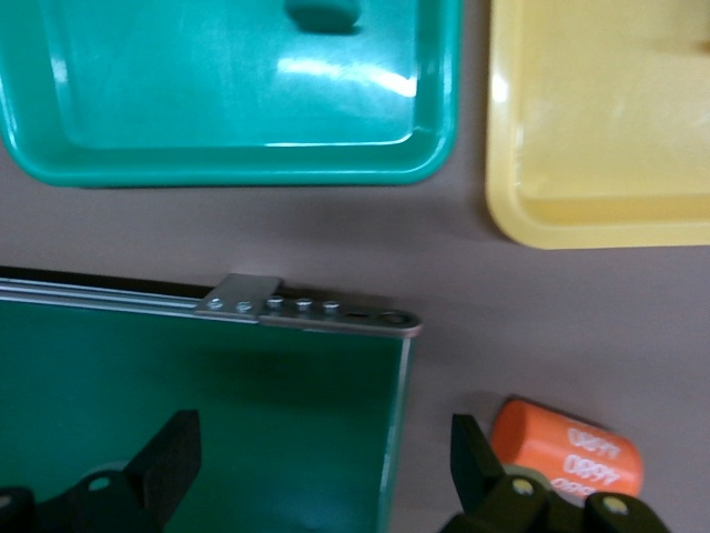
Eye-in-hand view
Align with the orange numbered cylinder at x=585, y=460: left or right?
Right, judging by the image.
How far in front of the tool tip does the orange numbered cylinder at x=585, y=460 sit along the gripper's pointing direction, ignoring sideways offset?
0.103 m.
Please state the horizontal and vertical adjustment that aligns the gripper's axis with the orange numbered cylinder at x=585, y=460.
It's 0.160 m to the right and 0.078 m down in the gripper's frame.
